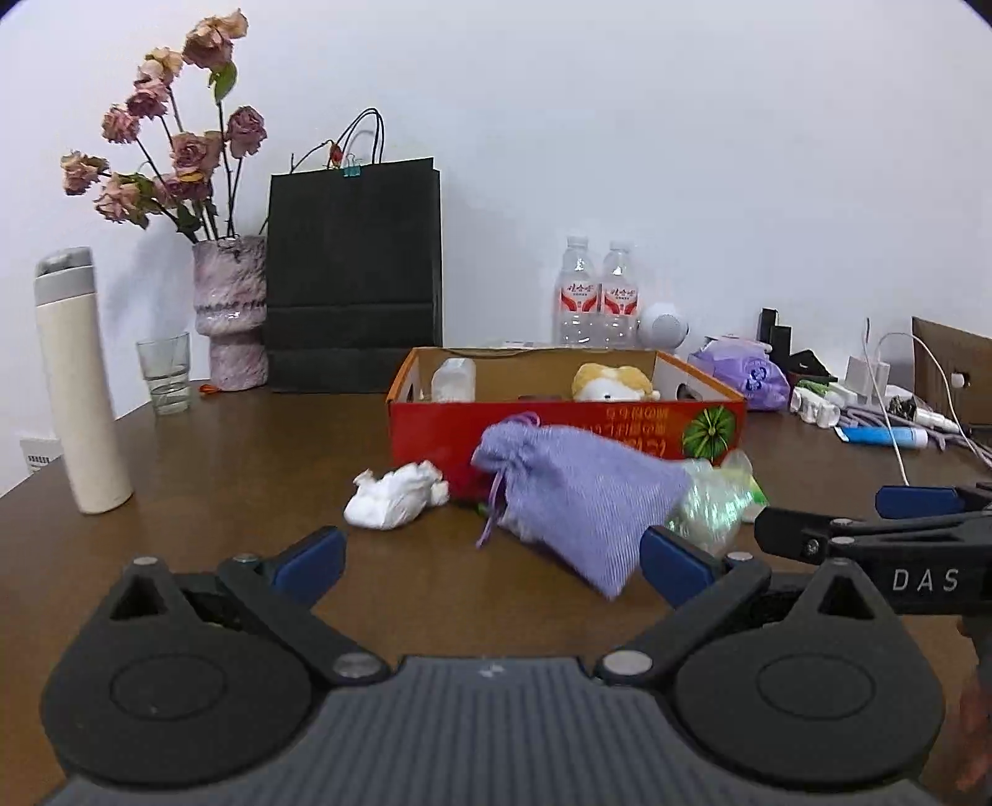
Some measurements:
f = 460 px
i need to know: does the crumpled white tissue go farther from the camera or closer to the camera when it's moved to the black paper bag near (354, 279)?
farther
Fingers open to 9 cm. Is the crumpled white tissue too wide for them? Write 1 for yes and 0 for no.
0
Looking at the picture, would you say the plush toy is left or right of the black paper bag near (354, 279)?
right
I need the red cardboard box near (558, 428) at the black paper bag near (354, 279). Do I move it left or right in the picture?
left
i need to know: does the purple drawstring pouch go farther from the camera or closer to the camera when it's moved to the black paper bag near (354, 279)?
farther
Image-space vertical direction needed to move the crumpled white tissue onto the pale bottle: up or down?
up
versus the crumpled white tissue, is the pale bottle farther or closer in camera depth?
farther
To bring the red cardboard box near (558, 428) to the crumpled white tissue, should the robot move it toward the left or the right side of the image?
left
